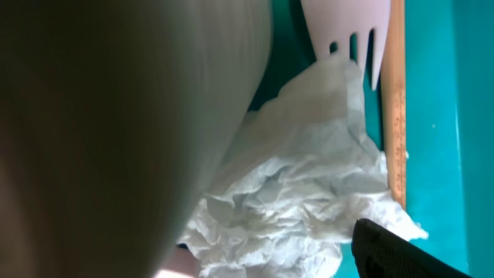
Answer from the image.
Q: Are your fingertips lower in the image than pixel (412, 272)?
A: No.
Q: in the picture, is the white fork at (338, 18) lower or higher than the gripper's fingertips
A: The white fork at (338, 18) is higher in the picture.
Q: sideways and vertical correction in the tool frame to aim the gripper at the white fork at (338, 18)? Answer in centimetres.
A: Move the gripper 2.8 centimetres to the right and 7.2 centimetres up.
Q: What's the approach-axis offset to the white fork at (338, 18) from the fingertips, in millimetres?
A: Roughly 13 millimetres.
